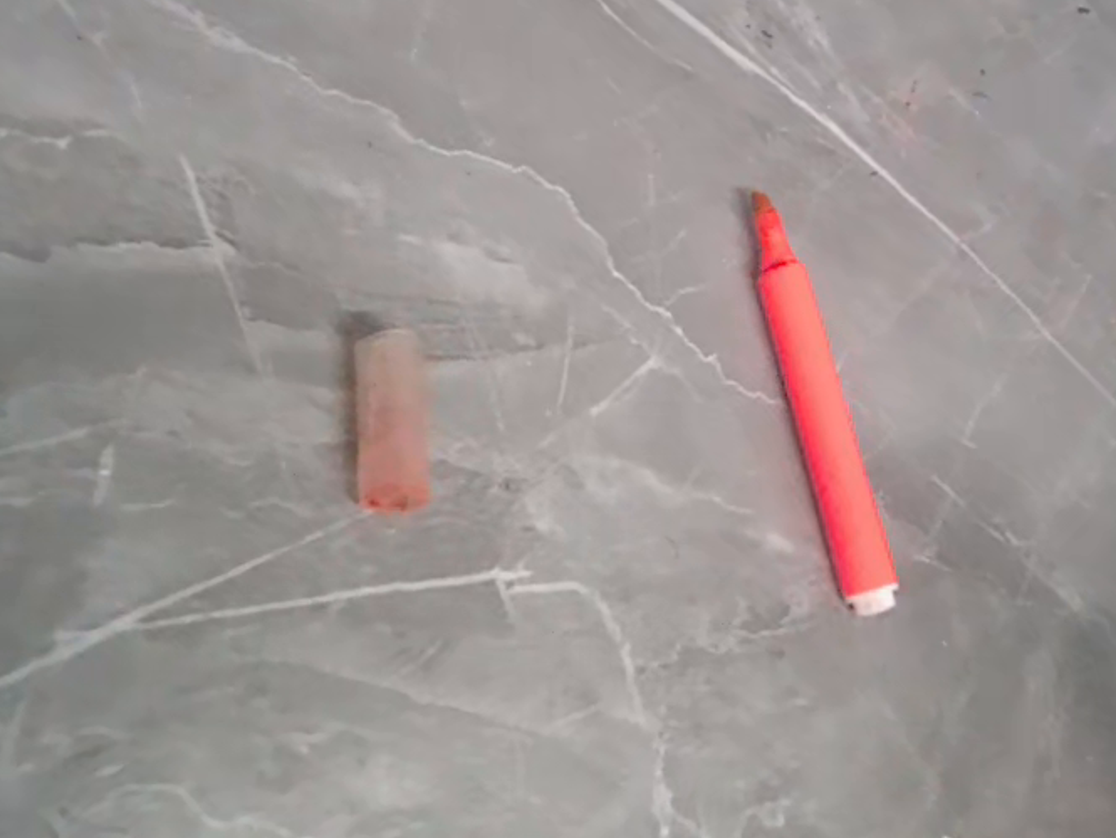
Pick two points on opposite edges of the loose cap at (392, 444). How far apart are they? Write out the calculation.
Actual span ≈ 3.8 cm
Edge pixels: (388, 330), (395, 512)
Apparent span = √((395 - 388)² + (512 - 330)²) = 182 px
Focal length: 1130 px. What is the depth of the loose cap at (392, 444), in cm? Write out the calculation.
Distance = focal length · actual span / apparent span = 1130 · 3.8 / 182 = 23.6 cm
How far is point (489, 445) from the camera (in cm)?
27.4
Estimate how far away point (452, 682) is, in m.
0.249
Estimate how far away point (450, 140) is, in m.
0.300
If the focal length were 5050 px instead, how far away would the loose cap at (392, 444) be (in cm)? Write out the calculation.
Distance = focal length · actual span / apparent span = 5050 · 3.8 / 182 = 105.4 cm
